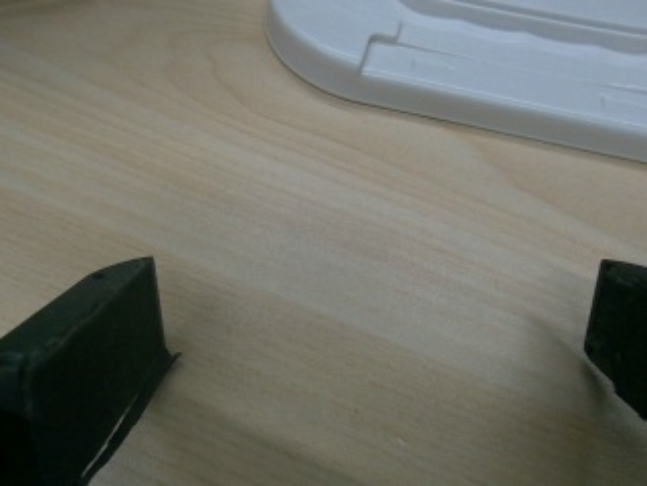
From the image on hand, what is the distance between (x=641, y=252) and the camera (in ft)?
0.358

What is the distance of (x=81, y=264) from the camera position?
10.8 centimetres

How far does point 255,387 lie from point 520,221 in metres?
0.078

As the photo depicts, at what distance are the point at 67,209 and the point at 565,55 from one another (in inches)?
5.97

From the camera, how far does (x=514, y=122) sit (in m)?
0.125

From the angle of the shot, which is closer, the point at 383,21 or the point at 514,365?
the point at 514,365

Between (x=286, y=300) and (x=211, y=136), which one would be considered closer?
(x=286, y=300)

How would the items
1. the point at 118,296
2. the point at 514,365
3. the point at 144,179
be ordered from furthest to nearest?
the point at 144,179, the point at 514,365, the point at 118,296

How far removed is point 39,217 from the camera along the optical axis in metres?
0.114

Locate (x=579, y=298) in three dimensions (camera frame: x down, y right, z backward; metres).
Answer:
(0.013, 0.062, -0.104)

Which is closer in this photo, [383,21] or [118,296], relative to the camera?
[118,296]

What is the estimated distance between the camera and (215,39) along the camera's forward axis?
0.145m

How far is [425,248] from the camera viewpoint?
0.110 m

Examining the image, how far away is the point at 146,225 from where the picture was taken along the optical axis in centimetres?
11.3

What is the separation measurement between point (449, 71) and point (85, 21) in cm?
12.1

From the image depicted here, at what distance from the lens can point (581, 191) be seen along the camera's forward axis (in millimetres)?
118

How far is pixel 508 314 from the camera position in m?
0.102

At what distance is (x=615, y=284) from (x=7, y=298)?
12.9 cm

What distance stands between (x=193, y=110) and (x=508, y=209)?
0.308 feet

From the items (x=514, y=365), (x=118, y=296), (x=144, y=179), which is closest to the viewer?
(x=118, y=296)

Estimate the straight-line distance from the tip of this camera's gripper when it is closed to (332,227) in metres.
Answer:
0.014

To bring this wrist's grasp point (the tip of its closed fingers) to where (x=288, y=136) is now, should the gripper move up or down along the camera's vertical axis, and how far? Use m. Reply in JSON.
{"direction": "up", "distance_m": 0.037}

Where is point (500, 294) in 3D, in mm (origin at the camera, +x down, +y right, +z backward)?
(12, 43, -104)

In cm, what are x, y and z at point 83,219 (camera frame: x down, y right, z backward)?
(-0.6, -6.1, -11.4)

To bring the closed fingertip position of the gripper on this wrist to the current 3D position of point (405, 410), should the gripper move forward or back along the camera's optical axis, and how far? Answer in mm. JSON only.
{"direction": "back", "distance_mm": 20}

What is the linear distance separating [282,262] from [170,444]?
46 mm

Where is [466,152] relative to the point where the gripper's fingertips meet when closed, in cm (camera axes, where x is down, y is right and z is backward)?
(-3.2, 2.9, -1.2)
